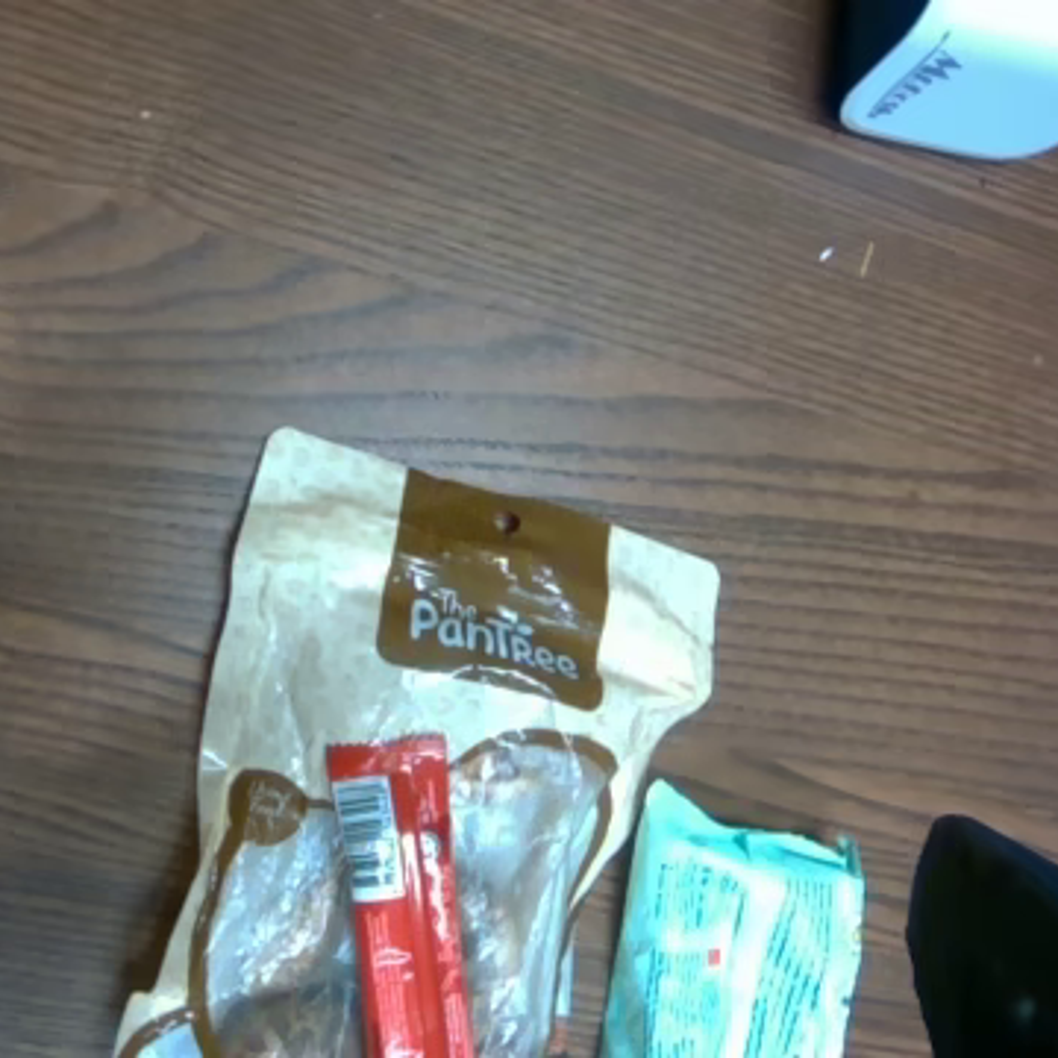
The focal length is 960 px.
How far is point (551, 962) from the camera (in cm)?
28.3
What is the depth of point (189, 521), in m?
0.281
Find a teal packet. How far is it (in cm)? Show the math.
Location: (739, 936)
Opposite edges: (628, 918), (859, 959)
Span in the image = √((859 − 628)² + (959 − 918)²) = 235 px
True span ≈ 7.2 cm
Distance = focal length × true span / span in the image = 960 × 7.2 / 235 = 29.4 cm
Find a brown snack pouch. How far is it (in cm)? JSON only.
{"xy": [454, 612], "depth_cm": 27.3}
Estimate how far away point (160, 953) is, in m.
0.275
